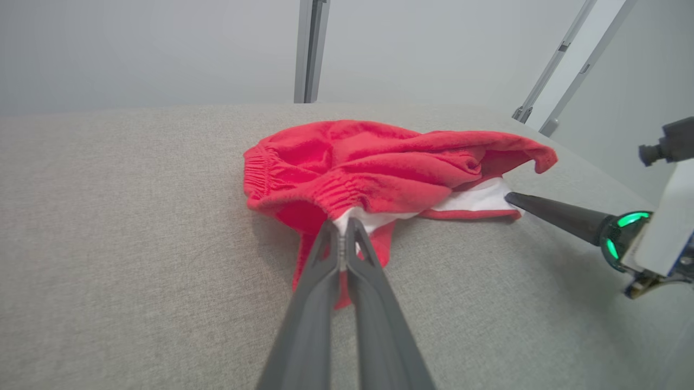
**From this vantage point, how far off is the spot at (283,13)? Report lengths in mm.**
Around 537 mm.

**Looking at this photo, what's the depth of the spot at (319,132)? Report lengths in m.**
Around 0.248 m.

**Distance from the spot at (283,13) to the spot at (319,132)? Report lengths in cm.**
Around 44.9 cm.

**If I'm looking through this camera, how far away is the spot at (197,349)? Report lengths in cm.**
Around 13.4 cm.

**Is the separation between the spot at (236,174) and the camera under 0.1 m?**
No.

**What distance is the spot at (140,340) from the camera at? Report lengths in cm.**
Around 13.1 cm.

